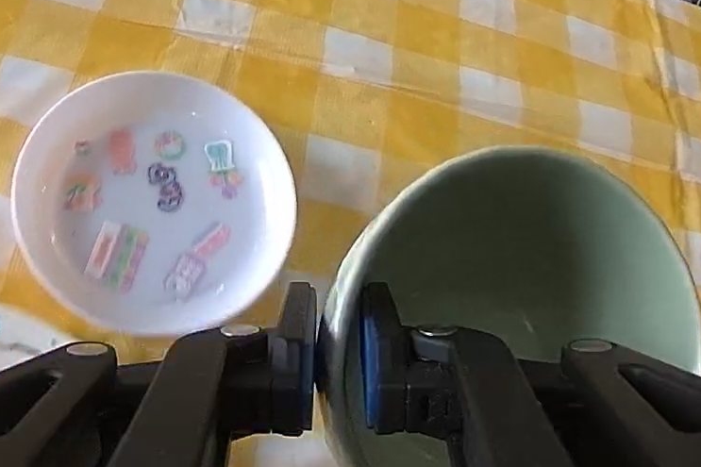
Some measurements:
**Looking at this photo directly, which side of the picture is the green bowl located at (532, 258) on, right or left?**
Right

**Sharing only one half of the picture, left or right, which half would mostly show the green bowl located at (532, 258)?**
Right

